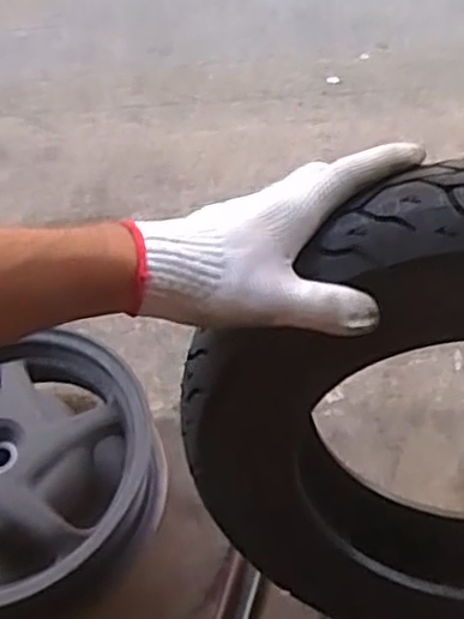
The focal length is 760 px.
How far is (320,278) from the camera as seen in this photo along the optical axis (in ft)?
1.398

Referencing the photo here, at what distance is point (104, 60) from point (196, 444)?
142.3cm

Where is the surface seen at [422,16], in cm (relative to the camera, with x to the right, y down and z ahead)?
(45.3, -69.7, 177.1)

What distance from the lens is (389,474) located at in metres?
0.786

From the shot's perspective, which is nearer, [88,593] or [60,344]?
[88,593]

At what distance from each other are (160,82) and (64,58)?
43.5 cm

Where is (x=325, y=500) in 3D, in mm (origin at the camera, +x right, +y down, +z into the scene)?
(76, 154, 620)

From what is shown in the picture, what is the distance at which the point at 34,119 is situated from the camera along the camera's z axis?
156.8 centimetres

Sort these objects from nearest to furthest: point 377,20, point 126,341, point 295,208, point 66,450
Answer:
point 295,208
point 66,450
point 126,341
point 377,20

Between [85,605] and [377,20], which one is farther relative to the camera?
[377,20]

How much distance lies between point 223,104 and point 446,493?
40.27 inches

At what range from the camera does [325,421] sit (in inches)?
32.92

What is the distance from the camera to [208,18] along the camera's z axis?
179.3 centimetres

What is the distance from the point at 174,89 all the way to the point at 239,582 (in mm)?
1110

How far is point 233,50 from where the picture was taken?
175.5 cm

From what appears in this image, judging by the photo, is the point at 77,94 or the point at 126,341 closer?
the point at 126,341

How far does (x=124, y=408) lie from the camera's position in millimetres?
745

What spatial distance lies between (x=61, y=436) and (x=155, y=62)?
4.143ft

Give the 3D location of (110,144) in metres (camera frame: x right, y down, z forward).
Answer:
(-0.226, -0.311, 1.433)

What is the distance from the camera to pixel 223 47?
1.757 meters

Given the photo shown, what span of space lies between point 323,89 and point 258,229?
120.6 cm

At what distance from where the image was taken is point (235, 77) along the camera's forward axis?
5.200 ft

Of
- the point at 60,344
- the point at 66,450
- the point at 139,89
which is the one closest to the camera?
the point at 66,450
